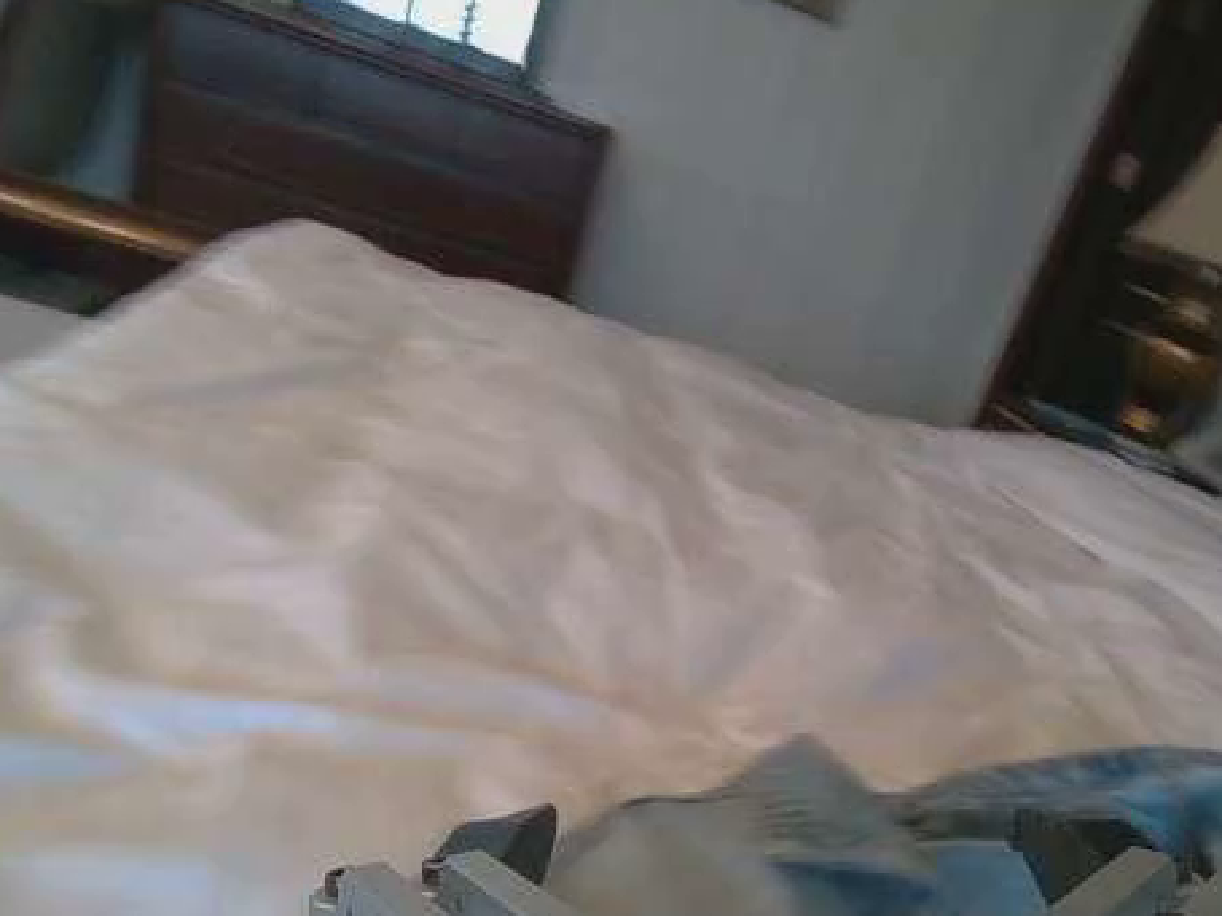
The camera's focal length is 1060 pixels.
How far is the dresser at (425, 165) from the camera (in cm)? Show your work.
Actual size ≈ 110.7 cm
Edge pixels: (147, 94), (586, 206)
Size in the image = √((586 − 147)² + (206 − 94)²) = 453 px
Depth = focal length × actual size / size in the image = 1060 × 110.7 / 453 = 259.0 cm
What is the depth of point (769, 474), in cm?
108.6
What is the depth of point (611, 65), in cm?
320.6
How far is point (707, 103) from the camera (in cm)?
330.2
